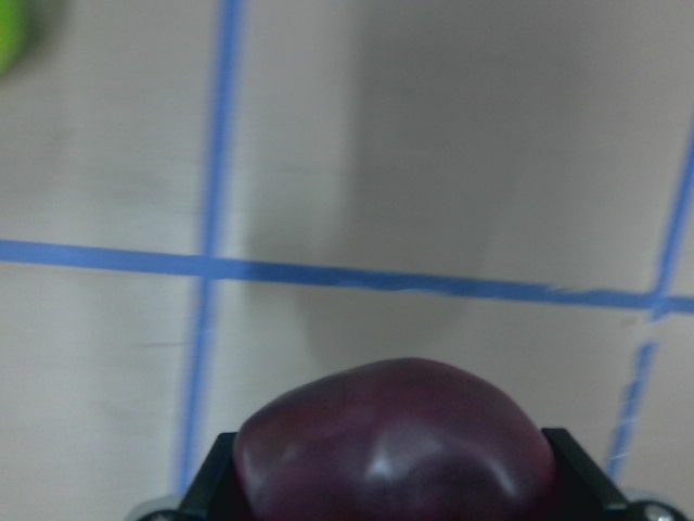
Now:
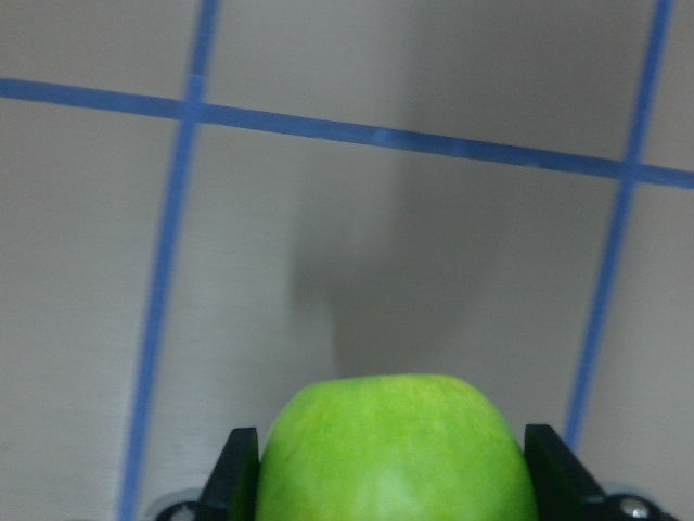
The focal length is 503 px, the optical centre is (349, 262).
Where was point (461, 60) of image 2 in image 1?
out of view
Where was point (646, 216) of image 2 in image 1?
out of view
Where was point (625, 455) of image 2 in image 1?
[620, 147]
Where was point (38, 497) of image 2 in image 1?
out of view
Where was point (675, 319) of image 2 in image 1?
out of view
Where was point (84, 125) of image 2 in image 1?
out of view
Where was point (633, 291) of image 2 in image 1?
out of view
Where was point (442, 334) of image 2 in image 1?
out of view
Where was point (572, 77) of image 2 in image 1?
out of view
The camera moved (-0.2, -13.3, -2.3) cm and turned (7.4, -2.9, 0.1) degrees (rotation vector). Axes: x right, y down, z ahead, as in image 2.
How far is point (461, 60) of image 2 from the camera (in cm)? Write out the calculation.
In image 1: out of view, so can't triangulate
Depth by eye ≈ 25.4 cm
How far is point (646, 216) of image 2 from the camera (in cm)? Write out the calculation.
In image 1: out of view, so can't triangulate
Depth by eye ≈ 26.8 cm
